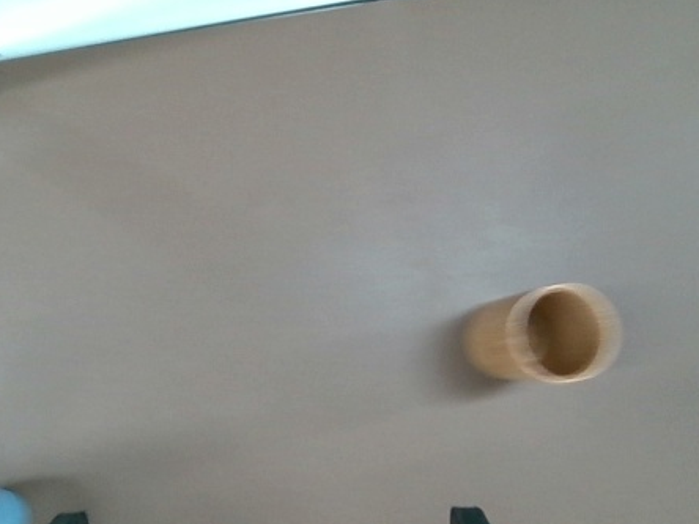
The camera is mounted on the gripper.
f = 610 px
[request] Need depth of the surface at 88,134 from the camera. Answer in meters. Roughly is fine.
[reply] 0.61 meters
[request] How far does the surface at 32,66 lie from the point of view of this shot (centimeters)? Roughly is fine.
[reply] 61 centimeters
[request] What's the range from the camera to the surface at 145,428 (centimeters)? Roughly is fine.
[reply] 58 centimeters
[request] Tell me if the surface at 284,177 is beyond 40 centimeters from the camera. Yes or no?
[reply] yes
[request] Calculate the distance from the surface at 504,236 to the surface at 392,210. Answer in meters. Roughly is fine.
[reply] 0.12 meters
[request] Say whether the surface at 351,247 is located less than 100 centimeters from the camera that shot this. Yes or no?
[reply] yes
